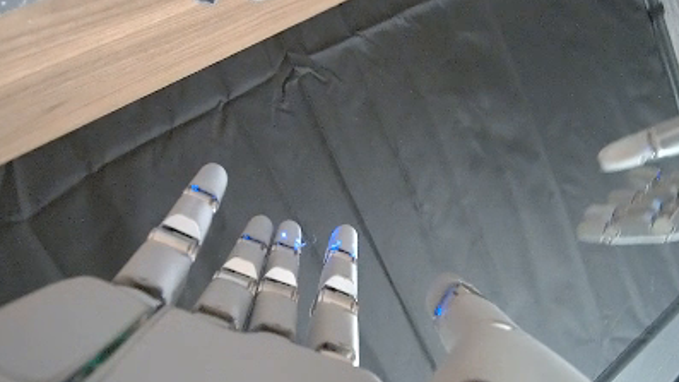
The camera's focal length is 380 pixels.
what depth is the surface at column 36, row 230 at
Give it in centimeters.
Looks like 42 cm.
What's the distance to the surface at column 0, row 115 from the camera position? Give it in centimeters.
Roughly 33 cm from the viewpoint.
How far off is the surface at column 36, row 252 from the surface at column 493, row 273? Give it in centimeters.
About 68 cm, straight-line.
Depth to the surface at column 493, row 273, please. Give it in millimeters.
675 mm from the camera.
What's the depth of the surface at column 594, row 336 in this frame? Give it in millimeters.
765 mm.
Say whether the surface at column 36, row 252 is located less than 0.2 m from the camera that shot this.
nope
